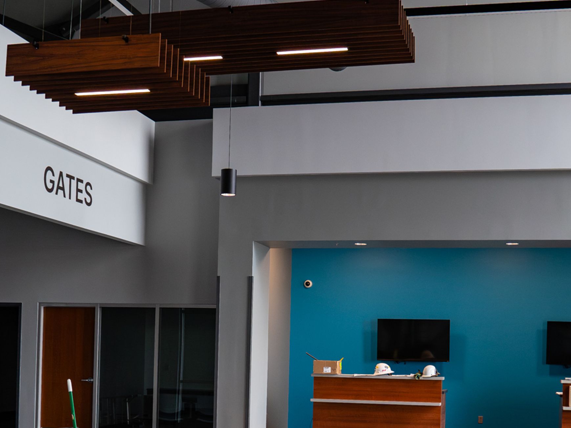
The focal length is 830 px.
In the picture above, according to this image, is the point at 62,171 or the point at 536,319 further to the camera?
the point at 536,319

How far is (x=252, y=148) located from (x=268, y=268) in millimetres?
1690

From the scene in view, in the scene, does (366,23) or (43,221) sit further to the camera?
(43,221)

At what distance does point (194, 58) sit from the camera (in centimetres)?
799

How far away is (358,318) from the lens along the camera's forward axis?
474 inches

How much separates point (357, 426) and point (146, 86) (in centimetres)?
556

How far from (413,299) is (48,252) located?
5.30 metres

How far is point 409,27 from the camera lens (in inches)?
304

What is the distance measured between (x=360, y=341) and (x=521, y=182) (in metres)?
3.39

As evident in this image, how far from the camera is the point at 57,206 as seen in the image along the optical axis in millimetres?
9488

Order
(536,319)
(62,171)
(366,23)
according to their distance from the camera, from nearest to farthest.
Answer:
1. (366,23)
2. (62,171)
3. (536,319)

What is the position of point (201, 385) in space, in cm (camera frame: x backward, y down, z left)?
(-1129, 236, 116)

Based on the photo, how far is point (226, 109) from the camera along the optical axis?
11.1 meters

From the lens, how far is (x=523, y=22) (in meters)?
10.6

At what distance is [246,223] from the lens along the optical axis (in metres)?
10.9

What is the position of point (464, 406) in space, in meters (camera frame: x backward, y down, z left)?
(-11.61, 2.73, -2.55)

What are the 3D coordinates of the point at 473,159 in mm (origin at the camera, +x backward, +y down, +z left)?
(-10116, -648, -2276)

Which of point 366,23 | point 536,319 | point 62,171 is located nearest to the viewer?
point 366,23

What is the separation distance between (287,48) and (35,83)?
7.42 feet

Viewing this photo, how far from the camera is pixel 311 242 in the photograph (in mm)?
10982

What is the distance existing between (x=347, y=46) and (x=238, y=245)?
13.1 feet

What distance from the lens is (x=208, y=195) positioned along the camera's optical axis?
1155 centimetres
